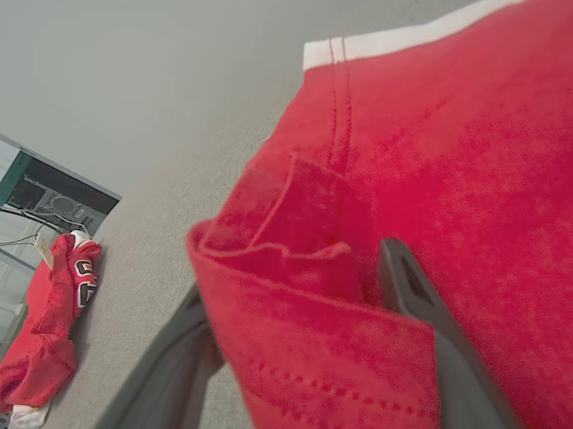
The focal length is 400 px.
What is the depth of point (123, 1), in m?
0.604
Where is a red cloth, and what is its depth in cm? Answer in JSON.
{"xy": [35, 371], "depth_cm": 30.6}
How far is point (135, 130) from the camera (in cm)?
83.3
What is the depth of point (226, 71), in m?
0.689
